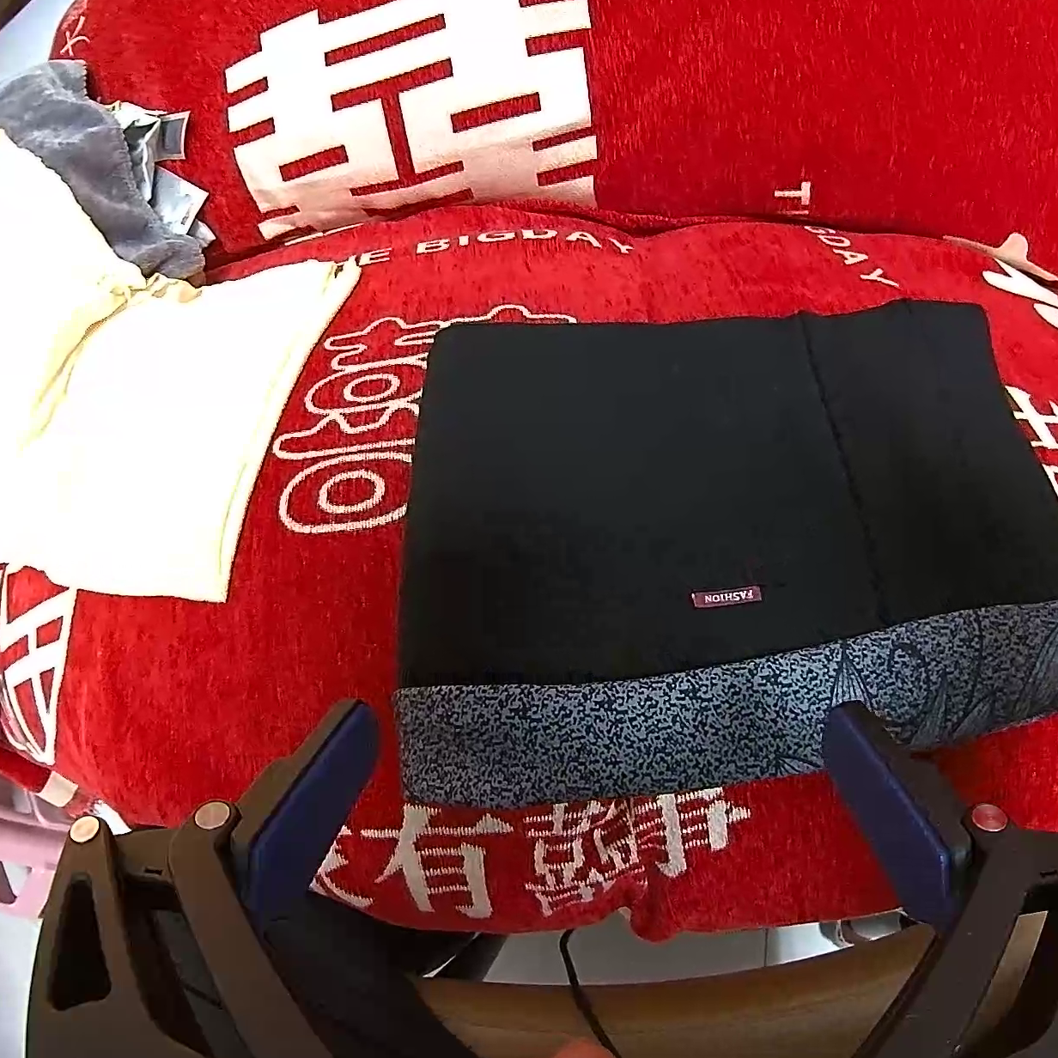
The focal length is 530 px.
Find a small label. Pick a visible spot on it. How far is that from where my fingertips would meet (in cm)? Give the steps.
Where the fingertips would meet: pixel (595, 685), depth ≈ 13.1 cm
Small label: pixel (727, 597), depth ≈ 16.1 cm
Forward = object depth - fingertip depth = 16.1 - 13.1 = 3.0 cm
Right of the fingertips ≈ 4.1 cm
Down from the fingertips ≈ -1.9 cm
Total distance = √(forward² + right² + down²) = √(3.0² + 4.1² + (-1.9)²) = 5.4 cm
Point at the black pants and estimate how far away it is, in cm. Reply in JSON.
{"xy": [680, 479], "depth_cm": 18.2}
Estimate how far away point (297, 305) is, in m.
0.314
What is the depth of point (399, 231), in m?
0.401
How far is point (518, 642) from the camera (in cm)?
15.7
